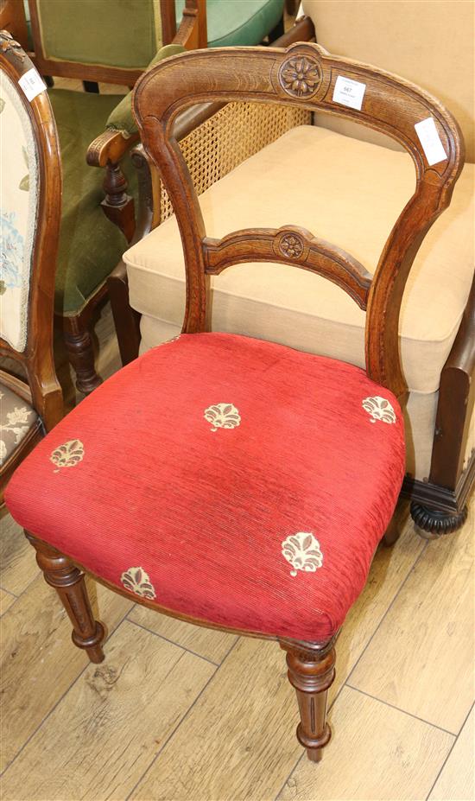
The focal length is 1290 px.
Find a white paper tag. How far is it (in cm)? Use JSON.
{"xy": [430, 141], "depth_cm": 140.9}
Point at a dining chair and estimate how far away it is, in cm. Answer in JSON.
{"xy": [245, 411], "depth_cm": 158.6}
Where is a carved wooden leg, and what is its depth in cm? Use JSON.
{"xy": [72, 597], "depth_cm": 168.0}
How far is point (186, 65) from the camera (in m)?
1.519
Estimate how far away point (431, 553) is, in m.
1.930
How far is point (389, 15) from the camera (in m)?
2.022
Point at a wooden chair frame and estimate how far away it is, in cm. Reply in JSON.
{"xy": [275, 245], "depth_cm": 159.6}
